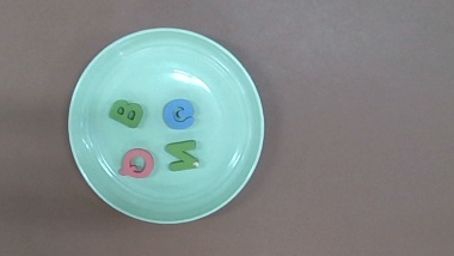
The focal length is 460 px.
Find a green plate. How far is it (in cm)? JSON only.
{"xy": [167, 126], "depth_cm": 48.6}
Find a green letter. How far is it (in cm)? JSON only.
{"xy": [186, 162], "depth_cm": 49.5}
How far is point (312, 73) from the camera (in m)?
0.476
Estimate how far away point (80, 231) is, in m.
0.525
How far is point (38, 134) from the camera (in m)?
0.497
